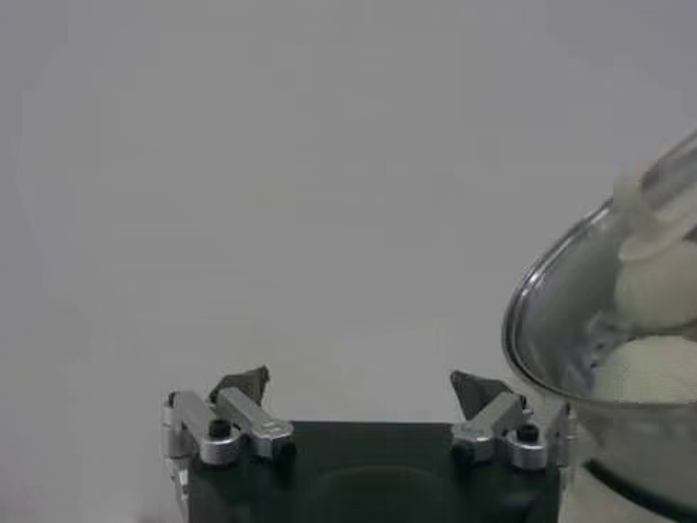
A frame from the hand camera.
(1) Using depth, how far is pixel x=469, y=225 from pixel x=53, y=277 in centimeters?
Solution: 52.7 cm
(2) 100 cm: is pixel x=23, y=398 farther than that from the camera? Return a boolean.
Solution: False
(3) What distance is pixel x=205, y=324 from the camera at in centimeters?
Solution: 59.3 cm
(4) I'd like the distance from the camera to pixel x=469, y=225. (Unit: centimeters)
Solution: 58.1 cm
